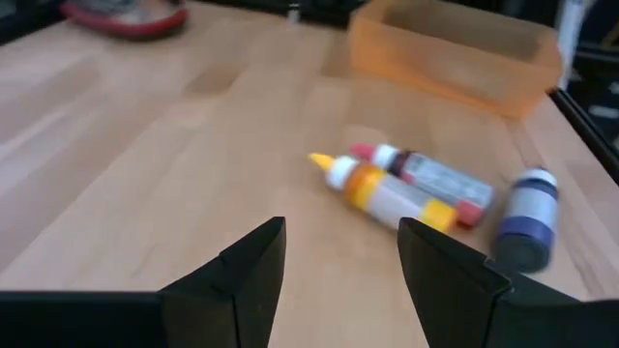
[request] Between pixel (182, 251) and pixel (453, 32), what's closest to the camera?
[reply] pixel (182, 251)
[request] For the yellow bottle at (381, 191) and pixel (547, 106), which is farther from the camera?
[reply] pixel (547, 106)
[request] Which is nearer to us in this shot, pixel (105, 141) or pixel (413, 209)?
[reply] pixel (413, 209)
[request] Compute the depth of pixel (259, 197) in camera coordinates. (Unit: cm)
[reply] 25
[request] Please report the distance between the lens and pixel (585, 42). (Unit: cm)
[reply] 53
